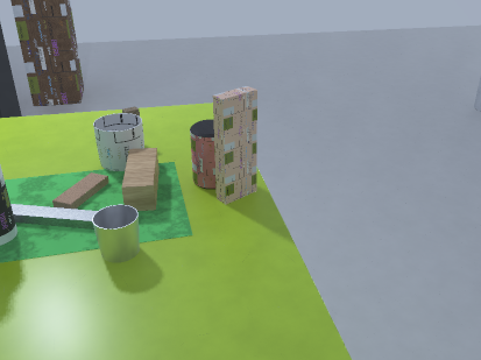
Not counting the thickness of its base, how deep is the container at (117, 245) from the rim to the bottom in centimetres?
5.4

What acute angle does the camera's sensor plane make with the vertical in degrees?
29

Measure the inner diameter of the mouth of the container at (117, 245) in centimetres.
6.2

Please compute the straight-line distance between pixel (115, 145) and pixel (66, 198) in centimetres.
14.3

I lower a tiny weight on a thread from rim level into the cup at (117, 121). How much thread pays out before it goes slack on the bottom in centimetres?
8.0

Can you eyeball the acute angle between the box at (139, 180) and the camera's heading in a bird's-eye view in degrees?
6

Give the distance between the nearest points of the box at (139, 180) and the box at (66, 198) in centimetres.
3.8

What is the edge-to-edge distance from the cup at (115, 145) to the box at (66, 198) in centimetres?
4.1

